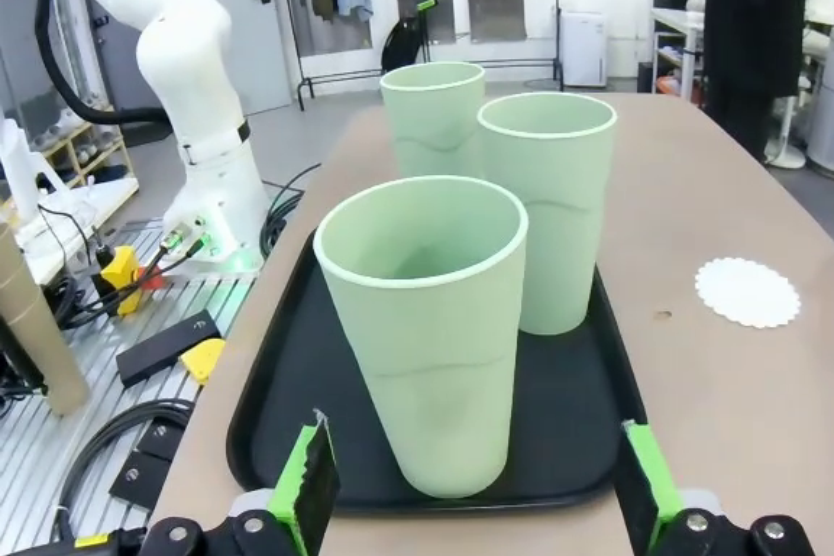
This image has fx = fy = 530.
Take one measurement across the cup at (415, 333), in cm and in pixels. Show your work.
Physical size ≈ 7.3 cm
Endpoints: (343, 328), (516, 342)
Size in the image = √((516 − 343)² + (342 − 328)²) = 174 px
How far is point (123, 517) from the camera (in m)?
0.417
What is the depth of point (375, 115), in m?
0.823
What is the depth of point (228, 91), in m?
0.655
